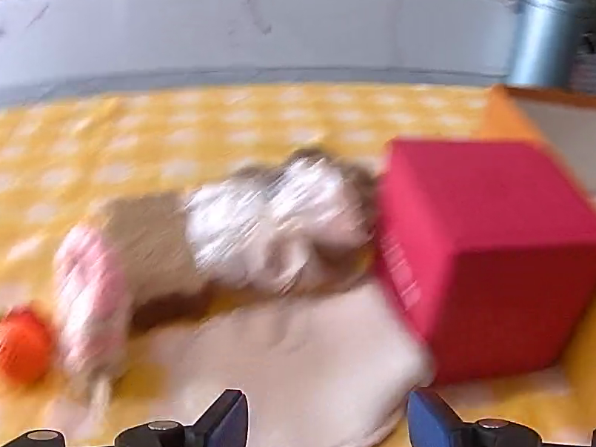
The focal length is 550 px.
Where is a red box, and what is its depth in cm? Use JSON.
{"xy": [497, 254], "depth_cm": 27.1}
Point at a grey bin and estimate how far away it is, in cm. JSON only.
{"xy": [550, 27], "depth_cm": 162.1}
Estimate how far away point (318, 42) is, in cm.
171.8
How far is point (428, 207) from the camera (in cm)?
29.0
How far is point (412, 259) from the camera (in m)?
0.31
